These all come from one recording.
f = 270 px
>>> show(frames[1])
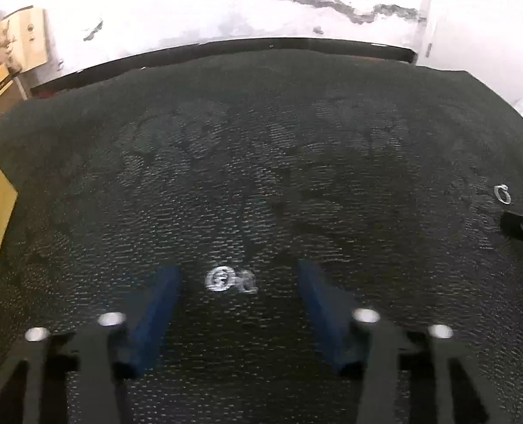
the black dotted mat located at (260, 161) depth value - 17.2 centimetres
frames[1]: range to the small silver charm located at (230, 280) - 12.4 centimetres
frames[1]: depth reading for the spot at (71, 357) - 5.6 centimetres
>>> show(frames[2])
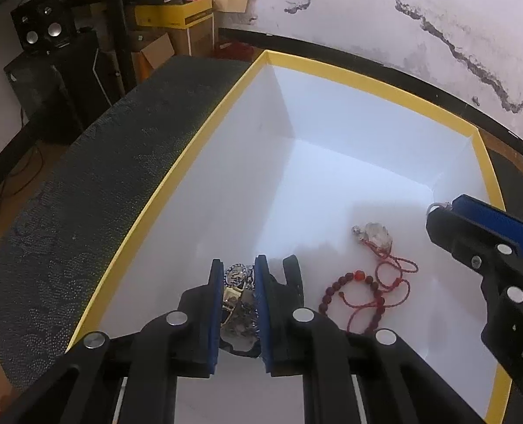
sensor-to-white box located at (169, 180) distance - 13.7 centimetres
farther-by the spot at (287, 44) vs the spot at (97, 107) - 56.4 centimetres
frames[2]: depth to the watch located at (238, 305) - 16.4 centimetres
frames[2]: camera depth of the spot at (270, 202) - 26.1 centimetres
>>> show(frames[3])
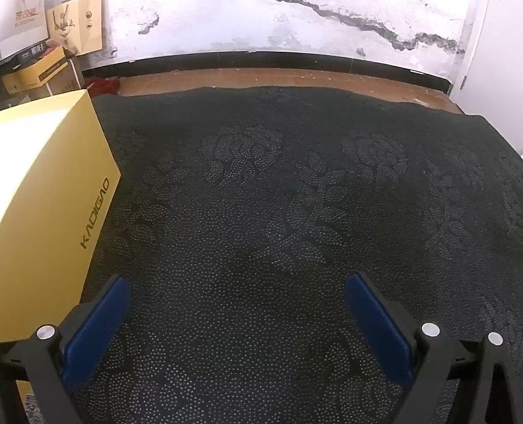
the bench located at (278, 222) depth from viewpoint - 23.7 centimetres
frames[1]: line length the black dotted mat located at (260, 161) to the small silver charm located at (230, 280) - 8.3 centimetres
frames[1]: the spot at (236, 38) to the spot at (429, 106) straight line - 130.4 centimetres
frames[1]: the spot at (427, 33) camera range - 120.0 centimetres
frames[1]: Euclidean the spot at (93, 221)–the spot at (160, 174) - 5.4 centimetres
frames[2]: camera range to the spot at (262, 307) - 8.8 centimetres
